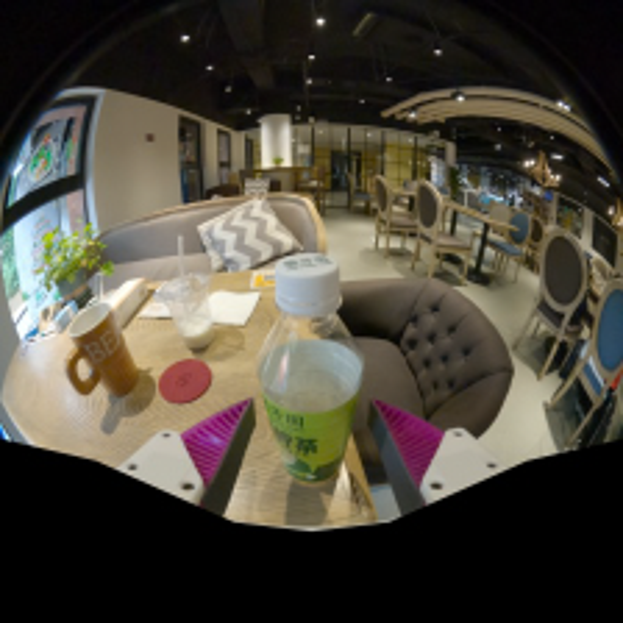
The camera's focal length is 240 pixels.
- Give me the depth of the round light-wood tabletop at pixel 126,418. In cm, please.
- The round light-wood tabletop at pixel 126,418 sits about 24.0 centimetres away.
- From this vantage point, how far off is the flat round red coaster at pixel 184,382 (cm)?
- The flat round red coaster at pixel 184,382 sits about 31.4 centimetres away.
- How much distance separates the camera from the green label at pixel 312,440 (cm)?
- The depth is 12.7 centimetres.
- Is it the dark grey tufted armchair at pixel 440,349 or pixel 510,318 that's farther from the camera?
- Pixel 510,318 is deeper.
